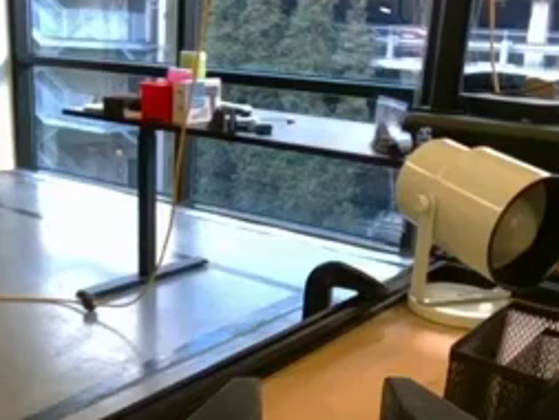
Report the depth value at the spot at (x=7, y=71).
Depth: 4.89m.
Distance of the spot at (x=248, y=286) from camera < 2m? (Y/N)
N
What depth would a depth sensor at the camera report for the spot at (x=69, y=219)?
Approximately 4.12m.
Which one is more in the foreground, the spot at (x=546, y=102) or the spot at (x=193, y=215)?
The nearer one is the spot at (x=546, y=102).
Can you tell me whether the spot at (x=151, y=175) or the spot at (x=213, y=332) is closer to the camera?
The spot at (x=213, y=332), by the look of it.
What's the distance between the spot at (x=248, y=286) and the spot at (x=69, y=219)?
Best guess: 1.39m.
